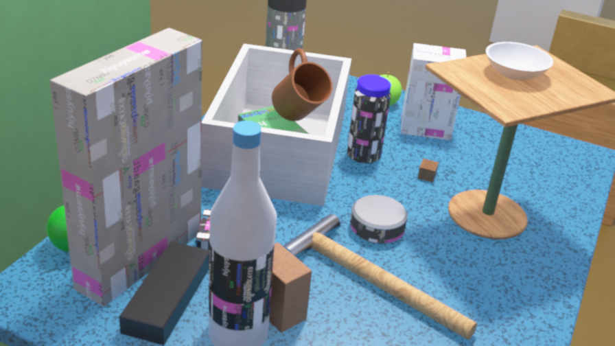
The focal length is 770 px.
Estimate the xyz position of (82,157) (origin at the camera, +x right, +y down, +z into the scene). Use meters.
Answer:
(-0.258, -0.018, 0.880)

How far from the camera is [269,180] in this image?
121.2cm

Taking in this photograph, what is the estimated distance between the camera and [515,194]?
4.250 feet

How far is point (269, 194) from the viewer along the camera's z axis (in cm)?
122.7

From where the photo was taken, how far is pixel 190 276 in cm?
101.3

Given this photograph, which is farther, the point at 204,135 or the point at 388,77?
the point at 388,77

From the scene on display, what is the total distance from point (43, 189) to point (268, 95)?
54.1 cm

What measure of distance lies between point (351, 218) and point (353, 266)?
0.111 metres

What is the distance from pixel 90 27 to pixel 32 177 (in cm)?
33.3

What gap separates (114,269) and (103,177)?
146mm

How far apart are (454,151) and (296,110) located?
1.073ft

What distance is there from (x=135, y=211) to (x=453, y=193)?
0.551m

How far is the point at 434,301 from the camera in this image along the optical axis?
1021mm

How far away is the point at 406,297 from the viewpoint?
103.5 centimetres

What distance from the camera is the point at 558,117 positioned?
8.836 feet

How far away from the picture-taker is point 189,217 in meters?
1.096

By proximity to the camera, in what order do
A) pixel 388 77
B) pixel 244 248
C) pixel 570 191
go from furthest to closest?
pixel 388 77
pixel 570 191
pixel 244 248

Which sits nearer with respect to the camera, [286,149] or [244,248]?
[244,248]

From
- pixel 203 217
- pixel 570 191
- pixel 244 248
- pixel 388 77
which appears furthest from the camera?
pixel 388 77

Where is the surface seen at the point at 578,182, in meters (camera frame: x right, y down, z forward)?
(0.472, 0.016, 1.344)

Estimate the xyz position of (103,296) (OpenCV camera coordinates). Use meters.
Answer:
(-0.262, 0.159, 0.989)

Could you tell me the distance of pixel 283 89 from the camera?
4.066 ft

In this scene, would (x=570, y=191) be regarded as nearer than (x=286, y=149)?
No
